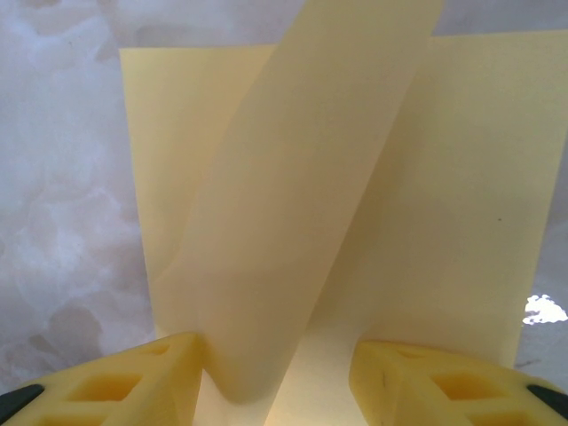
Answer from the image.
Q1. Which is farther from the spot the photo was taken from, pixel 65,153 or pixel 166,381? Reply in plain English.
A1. Pixel 65,153 is the farther one.

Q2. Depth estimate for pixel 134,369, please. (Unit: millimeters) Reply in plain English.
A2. Roughly 70 millimeters.

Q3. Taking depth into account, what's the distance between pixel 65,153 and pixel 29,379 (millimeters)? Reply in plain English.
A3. Around 88 millimeters, point to point.

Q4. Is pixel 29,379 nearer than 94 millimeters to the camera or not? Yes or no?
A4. no

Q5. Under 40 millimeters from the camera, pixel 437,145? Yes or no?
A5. no

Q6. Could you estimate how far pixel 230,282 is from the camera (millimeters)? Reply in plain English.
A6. Somewhere near 77 millimeters.

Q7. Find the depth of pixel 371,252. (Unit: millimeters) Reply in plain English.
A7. About 72 millimeters.

